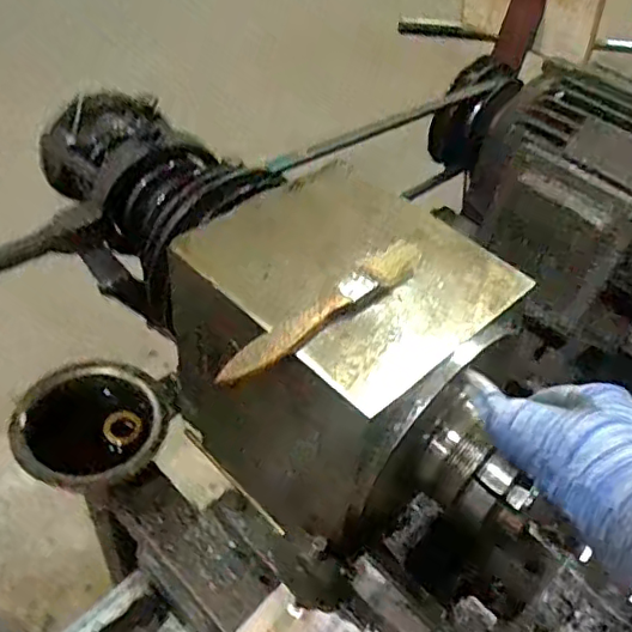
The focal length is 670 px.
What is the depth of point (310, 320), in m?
0.37
